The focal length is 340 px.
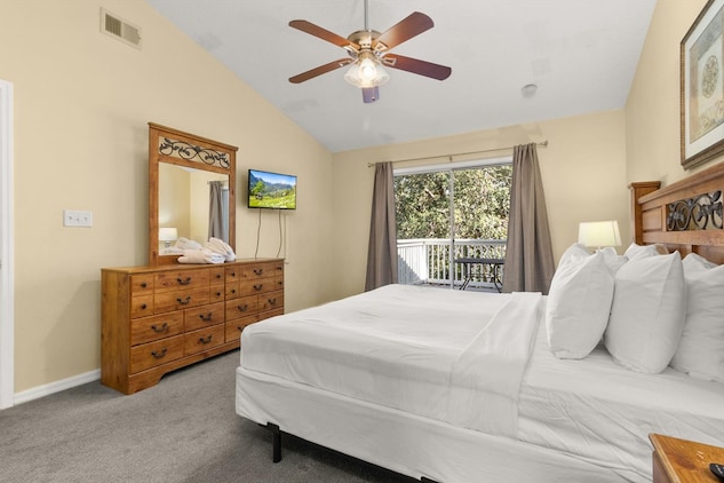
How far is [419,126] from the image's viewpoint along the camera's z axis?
4472 millimetres

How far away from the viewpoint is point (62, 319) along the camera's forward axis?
2562 millimetres

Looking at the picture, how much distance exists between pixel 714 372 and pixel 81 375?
3.71 m

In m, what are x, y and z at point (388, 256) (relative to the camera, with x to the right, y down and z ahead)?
(0.38, 0.22, 4.92)

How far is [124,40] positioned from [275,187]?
197 cm

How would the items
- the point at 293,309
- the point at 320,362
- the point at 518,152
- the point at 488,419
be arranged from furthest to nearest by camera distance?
the point at 293,309
the point at 518,152
the point at 320,362
the point at 488,419

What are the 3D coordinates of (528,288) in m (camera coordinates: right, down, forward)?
(1.93, 0.55, 3.92)

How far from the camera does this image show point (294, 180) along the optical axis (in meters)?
4.56

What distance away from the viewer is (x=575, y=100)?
3.62 meters

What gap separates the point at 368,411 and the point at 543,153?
3.78 m

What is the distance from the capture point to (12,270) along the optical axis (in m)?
2.31

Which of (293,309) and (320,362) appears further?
(293,309)

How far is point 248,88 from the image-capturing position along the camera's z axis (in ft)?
13.5

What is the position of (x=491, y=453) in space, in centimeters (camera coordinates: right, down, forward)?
(45, 73, 117)

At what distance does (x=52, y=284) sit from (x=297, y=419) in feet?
7.35

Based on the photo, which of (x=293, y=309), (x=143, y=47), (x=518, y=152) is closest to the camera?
(x=143, y=47)

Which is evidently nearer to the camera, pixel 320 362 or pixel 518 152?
pixel 320 362

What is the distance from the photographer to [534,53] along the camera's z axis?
3117 millimetres

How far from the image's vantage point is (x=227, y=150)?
11.9 ft

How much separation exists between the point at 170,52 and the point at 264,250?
2.30 m

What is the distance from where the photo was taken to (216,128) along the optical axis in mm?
3724

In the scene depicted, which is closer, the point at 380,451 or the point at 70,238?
the point at 380,451

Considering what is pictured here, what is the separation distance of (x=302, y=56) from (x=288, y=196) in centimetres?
167
